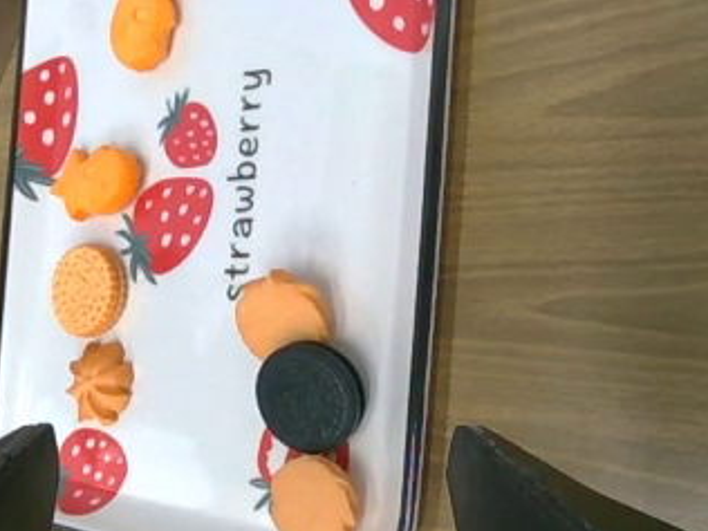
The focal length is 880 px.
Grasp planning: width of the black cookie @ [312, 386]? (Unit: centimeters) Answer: 4.5
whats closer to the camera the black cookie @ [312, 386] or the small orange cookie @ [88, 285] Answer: black cookie
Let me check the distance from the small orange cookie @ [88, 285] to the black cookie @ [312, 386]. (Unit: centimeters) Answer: 15.3
